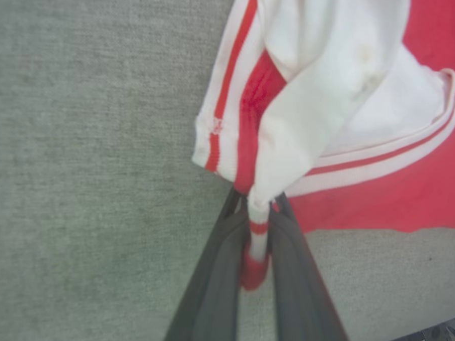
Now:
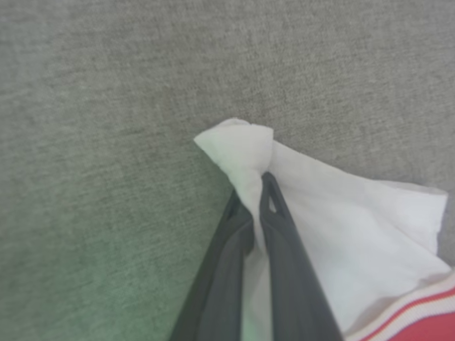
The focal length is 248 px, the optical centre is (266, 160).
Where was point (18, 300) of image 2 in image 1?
out of view
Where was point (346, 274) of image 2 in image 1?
out of view
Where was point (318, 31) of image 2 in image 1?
out of view
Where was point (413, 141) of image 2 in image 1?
out of view
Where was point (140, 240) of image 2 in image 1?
out of view
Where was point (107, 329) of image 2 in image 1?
out of view
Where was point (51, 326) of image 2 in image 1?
out of view
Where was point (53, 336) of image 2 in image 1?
out of view
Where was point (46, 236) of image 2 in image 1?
out of view
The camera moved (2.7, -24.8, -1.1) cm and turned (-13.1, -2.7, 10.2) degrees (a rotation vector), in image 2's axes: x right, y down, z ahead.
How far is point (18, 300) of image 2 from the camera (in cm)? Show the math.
Same point in image 1: out of view, so can't triangulate
Estimated depth ≈ 8.5 cm
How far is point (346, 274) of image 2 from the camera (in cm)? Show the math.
Same point in image 1: out of view, so can't triangulate
Estimated depth ≈ 10.6 cm
